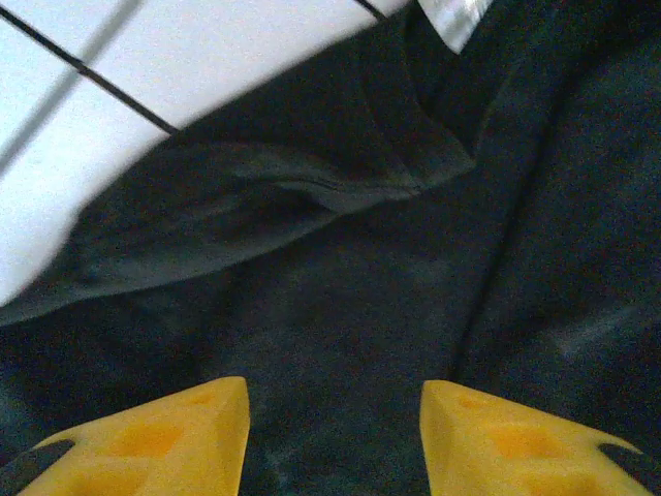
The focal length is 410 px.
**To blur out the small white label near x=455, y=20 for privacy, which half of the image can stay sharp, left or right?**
left

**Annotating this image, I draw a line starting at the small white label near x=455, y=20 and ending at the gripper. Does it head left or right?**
left

